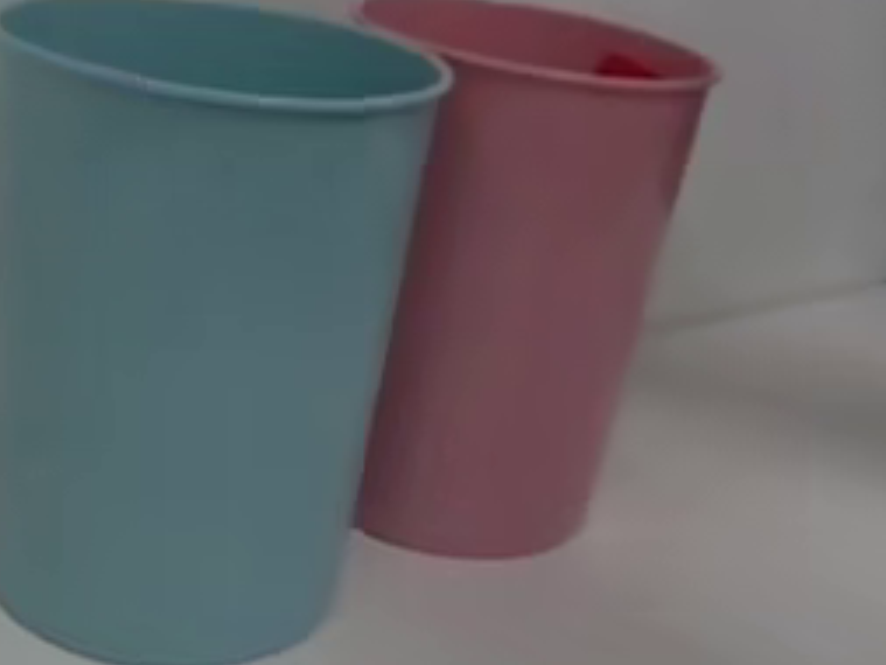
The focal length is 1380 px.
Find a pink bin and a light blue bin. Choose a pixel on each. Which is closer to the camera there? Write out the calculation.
Pink bin: at (551, 183), depth ≈ 53.8 cm
Light blue bin: at (194, 274), depth ≈ 44.1 cm
Compare the depths: 44.1 < 53.8
Closer: light blue bin
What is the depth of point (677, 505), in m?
0.678
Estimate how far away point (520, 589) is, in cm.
59.1
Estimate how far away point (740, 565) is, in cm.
63.2
